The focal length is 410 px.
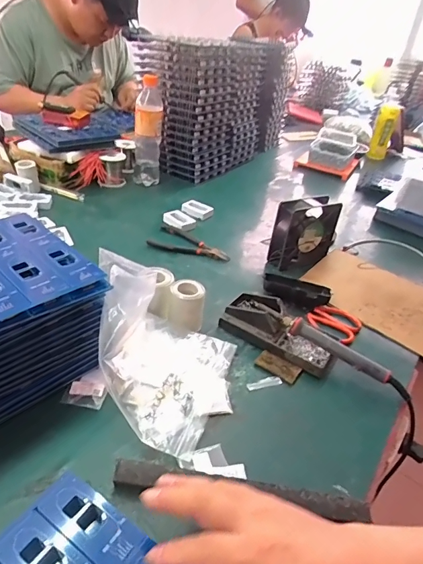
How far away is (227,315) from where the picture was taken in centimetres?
58.8

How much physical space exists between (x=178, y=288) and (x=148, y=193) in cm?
46.8

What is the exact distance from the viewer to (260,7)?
2442 millimetres

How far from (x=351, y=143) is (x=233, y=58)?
1.412 feet

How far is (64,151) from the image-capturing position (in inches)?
33.81

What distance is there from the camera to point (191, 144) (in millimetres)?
993

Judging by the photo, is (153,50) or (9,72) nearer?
(153,50)

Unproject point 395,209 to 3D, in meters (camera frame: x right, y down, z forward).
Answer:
(0.433, -0.170, 0.962)

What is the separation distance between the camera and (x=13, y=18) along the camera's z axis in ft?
3.991

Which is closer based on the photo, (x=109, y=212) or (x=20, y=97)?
(x=109, y=212)

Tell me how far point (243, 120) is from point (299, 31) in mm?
1420

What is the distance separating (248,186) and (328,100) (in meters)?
1.080

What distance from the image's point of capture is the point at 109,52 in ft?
4.713

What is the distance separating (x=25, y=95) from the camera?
4.128ft

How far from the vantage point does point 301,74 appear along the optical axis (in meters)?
2.003

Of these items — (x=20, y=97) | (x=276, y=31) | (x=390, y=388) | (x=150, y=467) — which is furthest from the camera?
(x=276, y=31)

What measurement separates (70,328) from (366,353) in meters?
0.404

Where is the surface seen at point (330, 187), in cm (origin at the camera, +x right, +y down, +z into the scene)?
(35.0, -27.7, 120.1)

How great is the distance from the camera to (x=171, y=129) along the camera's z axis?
3.306 feet

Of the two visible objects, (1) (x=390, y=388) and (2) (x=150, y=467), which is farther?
(1) (x=390, y=388)

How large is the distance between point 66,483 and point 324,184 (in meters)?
1.057

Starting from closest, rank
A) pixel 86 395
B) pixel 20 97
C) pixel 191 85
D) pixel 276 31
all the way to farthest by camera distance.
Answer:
pixel 86 395, pixel 191 85, pixel 20 97, pixel 276 31

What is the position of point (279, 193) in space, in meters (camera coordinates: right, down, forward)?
(0.207, -0.268, 1.244)
